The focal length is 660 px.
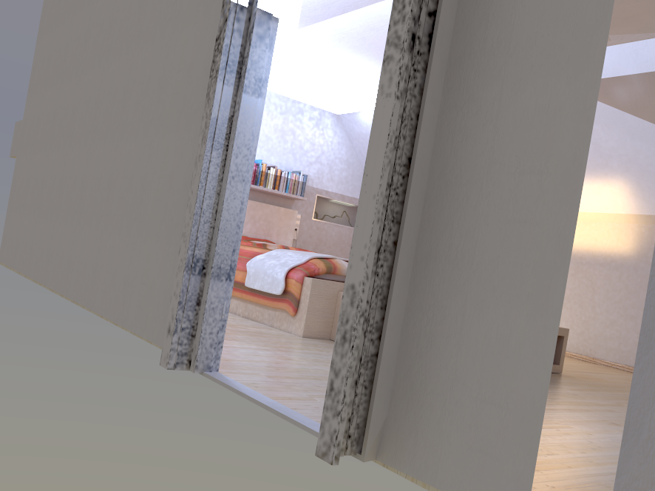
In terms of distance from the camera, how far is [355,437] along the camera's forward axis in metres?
1.62

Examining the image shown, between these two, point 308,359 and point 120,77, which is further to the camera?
point 120,77

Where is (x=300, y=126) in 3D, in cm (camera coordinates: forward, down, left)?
(740, -134, 30)

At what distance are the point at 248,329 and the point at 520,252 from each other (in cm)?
263

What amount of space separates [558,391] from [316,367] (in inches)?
56.4

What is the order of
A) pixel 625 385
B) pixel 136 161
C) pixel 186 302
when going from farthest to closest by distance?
pixel 625 385
pixel 136 161
pixel 186 302

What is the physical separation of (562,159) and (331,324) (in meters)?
2.79

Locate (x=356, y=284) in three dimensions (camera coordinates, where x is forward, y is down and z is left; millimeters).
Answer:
(1544, 92, -69)

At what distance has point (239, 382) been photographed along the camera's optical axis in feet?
7.35

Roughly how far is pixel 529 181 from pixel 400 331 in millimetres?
490

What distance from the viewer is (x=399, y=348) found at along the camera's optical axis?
5.39ft

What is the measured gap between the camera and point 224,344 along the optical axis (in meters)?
3.08

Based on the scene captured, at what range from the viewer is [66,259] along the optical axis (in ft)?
13.2

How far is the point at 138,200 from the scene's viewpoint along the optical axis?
3207 millimetres

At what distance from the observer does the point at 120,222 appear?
3366 mm

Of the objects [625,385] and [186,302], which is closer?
[186,302]

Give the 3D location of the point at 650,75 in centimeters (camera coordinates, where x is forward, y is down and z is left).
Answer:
(480, -122, -232)

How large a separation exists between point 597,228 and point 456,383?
4.92m

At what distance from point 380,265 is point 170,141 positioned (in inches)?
66.8

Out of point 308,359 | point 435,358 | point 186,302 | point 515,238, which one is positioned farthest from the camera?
point 308,359

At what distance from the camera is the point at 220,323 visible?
2362 mm

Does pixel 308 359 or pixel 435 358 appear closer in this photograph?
pixel 435 358

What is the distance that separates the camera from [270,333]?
12.5 ft
